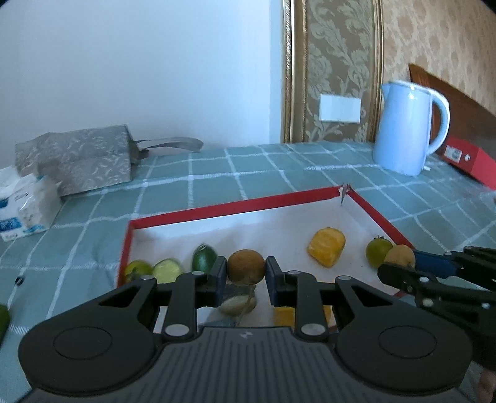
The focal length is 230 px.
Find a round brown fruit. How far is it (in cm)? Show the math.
Position in the image: (245, 263)
Edge pixels: (245, 249), (246, 284)
Span in pixels = sqrt((246 - 245)^2 + (284 - 249)^2) = 35 px
Physical span ≈ 2.2 cm
Distance = focal length * physical span / span in pixels = 230 * 2.2 / 35 = 14.5 cm
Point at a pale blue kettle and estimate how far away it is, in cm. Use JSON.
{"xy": [402, 147], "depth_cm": 46.8}
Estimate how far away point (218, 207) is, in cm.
30.1
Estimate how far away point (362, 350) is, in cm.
4.7
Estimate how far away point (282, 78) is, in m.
0.602
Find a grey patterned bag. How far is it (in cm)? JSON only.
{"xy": [85, 160], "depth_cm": 38.5}
